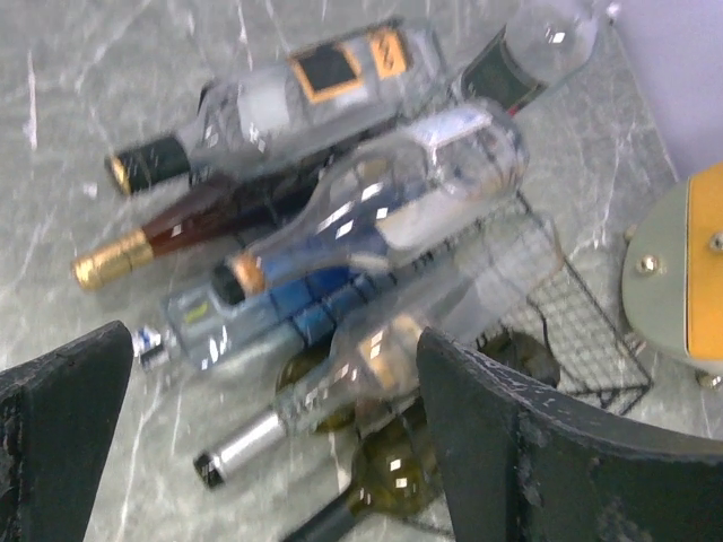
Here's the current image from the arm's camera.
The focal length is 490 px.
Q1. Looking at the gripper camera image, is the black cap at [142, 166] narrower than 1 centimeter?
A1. nope

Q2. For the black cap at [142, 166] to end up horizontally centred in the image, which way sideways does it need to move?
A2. right

